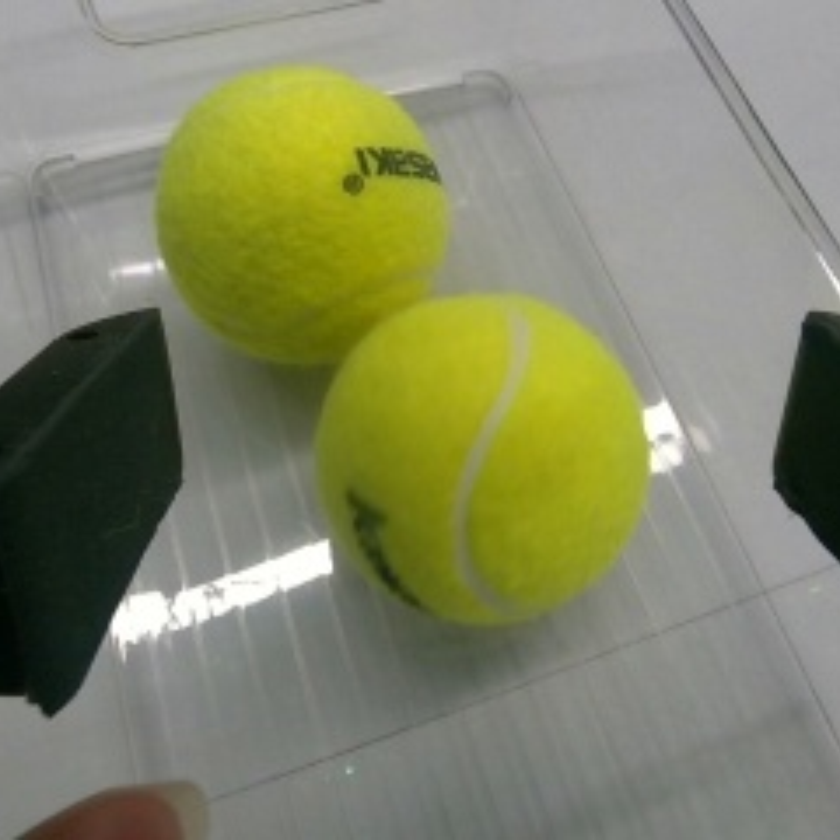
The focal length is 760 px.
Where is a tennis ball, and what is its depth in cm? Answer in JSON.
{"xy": [477, 428], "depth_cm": 12.9}
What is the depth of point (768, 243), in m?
0.23
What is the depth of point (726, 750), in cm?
17.2
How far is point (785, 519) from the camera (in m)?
0.20
